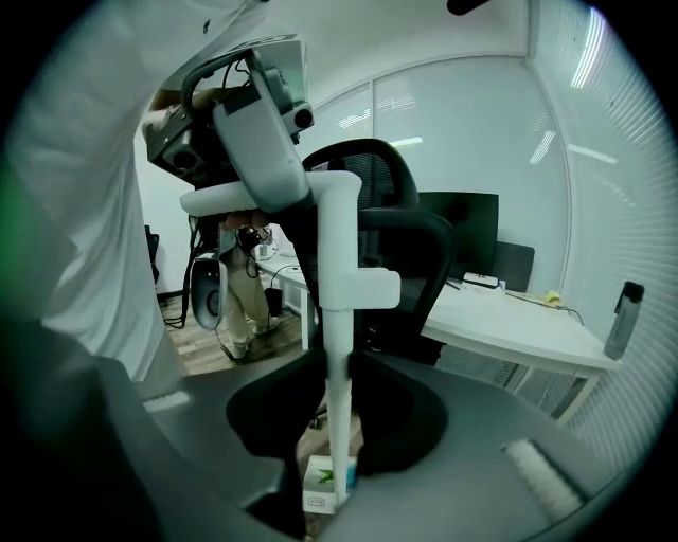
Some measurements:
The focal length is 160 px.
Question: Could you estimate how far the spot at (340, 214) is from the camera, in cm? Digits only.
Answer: 8.5

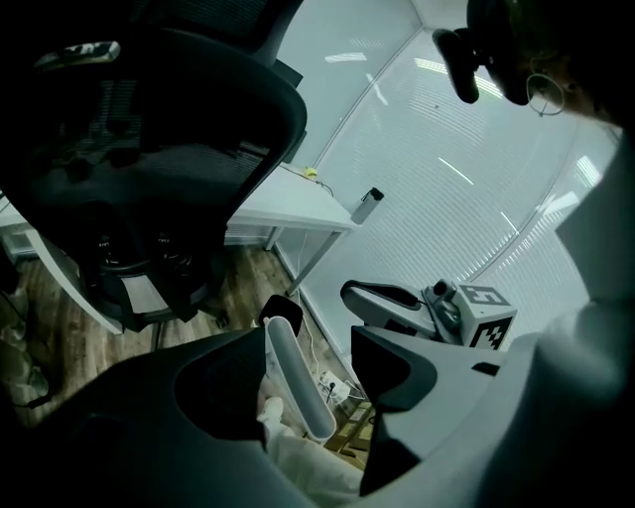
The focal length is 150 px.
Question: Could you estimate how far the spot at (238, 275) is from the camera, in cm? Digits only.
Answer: 107.8

